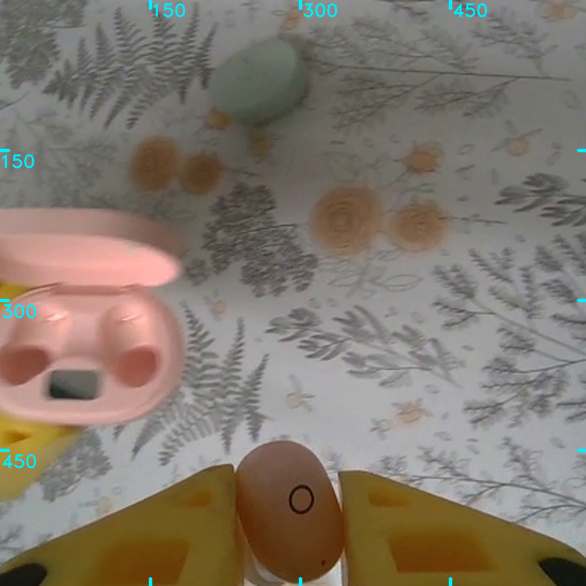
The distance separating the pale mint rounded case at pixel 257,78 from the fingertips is 11 in.
